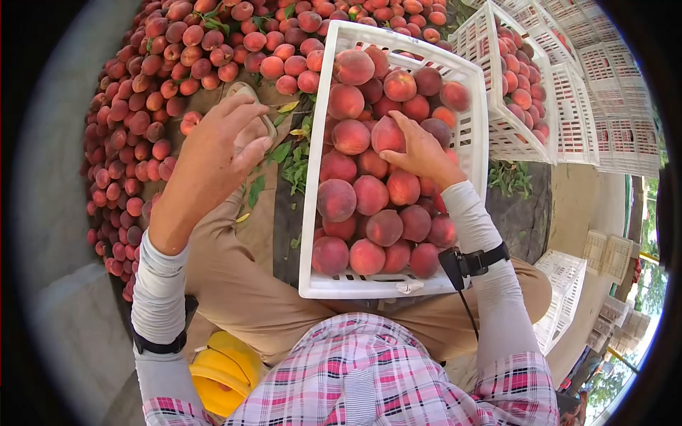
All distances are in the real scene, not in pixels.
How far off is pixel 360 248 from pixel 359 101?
0.874 feet

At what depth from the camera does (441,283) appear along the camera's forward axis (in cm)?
39.2

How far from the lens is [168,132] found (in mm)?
510

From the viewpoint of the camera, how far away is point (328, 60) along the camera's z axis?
290 mm

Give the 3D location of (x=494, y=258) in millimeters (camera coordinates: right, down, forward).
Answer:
(218, 56, 253)

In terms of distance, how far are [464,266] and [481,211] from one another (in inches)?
3.63

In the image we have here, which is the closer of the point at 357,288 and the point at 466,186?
the point at 466,186

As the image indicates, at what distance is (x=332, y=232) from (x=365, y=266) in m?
0.094

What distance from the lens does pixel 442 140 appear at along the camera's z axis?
0.379m

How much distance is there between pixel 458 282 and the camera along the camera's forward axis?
12.33 inches

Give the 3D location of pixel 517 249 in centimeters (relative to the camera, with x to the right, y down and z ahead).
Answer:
(83.4, 14.4, 77.7)

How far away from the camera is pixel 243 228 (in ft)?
1.969

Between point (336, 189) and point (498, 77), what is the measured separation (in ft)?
1.639

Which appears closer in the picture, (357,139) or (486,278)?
(486,278)

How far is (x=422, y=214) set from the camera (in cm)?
40.3

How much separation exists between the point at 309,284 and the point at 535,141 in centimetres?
67.7

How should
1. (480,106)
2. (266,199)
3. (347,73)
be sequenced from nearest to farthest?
(347,73)
(480,106)
(266,199)

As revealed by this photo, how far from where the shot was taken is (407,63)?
37.9 centimetres

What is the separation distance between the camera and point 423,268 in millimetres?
420

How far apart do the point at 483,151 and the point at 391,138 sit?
201 millimetres

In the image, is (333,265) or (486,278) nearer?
(486,278)

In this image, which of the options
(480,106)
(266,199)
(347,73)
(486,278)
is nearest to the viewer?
(486,278)

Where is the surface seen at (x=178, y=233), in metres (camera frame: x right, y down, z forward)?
(-0.135, 0.012, 0.143)
